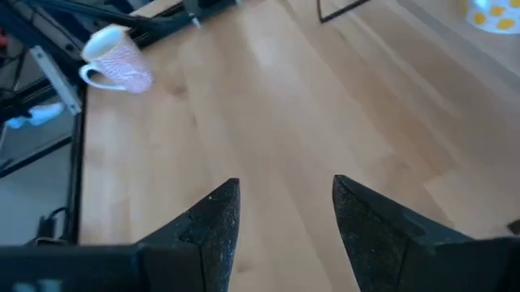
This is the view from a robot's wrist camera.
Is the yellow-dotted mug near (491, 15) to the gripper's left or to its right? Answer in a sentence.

The side of the gripper that the yellow-dotted mug near (491, 15) is on is the right.

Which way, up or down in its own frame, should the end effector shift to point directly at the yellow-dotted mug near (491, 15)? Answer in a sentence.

In the end effector's frame, pointing straight at the yellow-dotted mug near (491, 15) requires the gripper to move up.

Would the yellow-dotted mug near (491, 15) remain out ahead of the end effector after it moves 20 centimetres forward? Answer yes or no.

no

